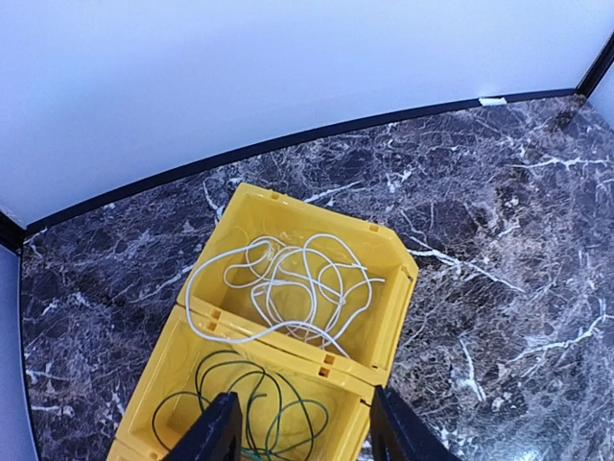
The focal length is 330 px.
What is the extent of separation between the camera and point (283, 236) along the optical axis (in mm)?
333

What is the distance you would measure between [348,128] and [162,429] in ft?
1.351

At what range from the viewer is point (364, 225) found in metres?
0.269

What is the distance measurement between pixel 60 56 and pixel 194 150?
0.209 m

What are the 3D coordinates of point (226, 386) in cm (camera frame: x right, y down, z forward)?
(-6.6, 14.2, 27.4)

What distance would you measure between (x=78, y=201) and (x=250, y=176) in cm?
25.5

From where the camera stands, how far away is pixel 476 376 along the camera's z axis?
27.9cm

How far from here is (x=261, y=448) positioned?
251 millimetres

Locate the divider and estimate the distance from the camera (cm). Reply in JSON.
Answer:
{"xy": [289, 340], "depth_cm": 22.6}

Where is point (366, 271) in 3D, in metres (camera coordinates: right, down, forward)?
(0.068, 0.040, 0.326)

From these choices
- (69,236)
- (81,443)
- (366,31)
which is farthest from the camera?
(69,236)

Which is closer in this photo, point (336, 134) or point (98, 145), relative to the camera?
point (98, 145)

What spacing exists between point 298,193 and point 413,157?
0.523ft

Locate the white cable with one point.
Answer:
[289, 282]

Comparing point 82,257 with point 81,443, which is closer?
point 81,443

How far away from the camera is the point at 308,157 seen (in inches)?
15.77

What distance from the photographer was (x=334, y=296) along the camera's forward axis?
31.6 cm

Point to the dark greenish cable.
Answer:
[251, 404]

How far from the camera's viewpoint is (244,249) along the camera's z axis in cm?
30.1

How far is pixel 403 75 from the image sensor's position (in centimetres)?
40.4
